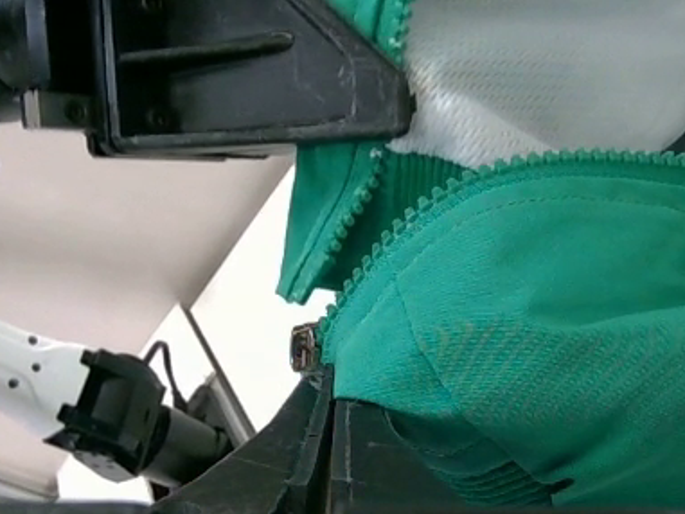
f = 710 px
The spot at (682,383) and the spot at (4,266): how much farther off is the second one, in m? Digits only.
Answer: 0.693
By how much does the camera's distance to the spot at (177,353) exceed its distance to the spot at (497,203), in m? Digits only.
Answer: 0.667
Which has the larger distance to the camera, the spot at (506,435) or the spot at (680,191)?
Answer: spot at (680,191)
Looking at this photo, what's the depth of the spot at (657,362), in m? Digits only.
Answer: 0.110
